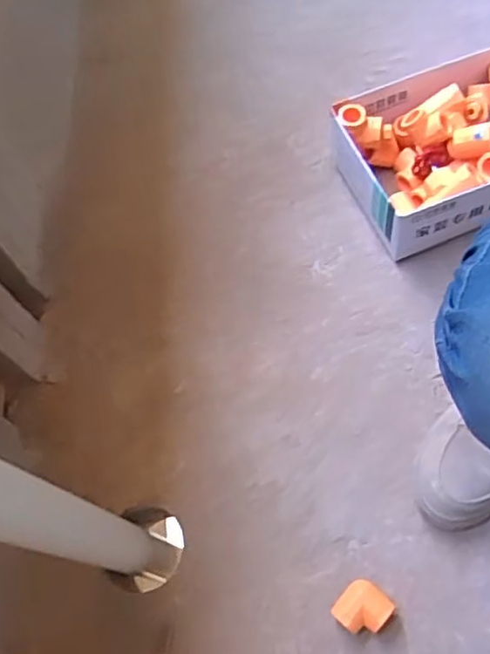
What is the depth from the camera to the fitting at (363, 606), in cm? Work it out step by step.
Edge pixels: (343, 591), (384, 626)
Actual span across the view ≈ 5.5 cm
Apparent span = √((384 − 343)² + (626 − 591)²) = 54 px
Focal length ≈ 640 px
Distance from the camera = focal length × actual span ÷ apparent span = 640 × 5.5 ÷ 54 = 65.2 cm
